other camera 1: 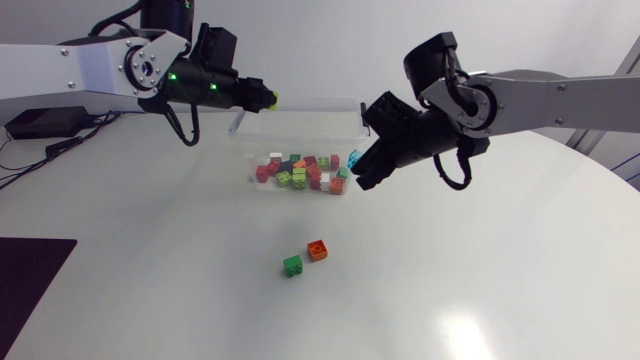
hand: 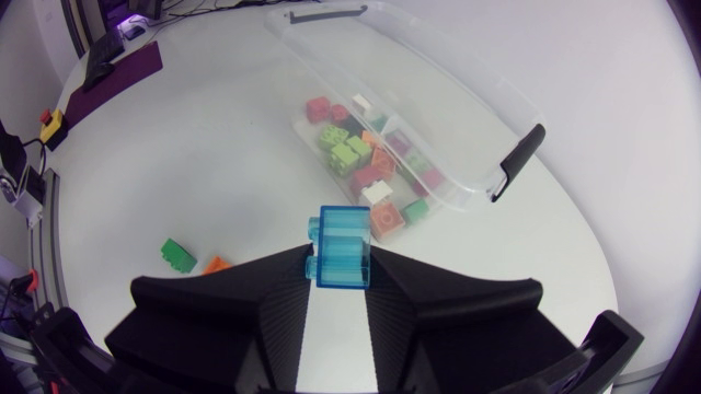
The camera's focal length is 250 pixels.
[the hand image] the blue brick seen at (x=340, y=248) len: 32 mm
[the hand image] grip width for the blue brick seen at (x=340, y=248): 20 mm
